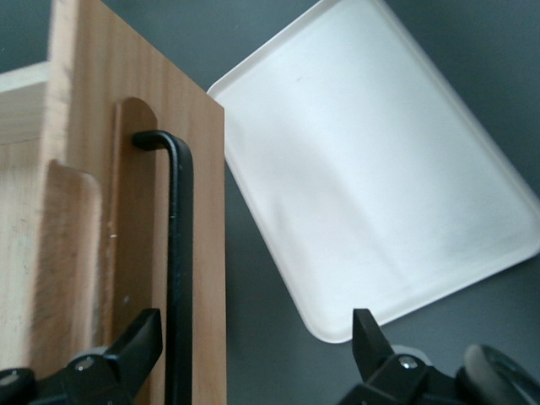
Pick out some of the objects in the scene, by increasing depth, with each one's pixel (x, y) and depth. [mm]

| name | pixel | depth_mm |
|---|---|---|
| wooden drawer box | [83, 228] | 147 |
| white plastic tray | [366, 180] | 390 |

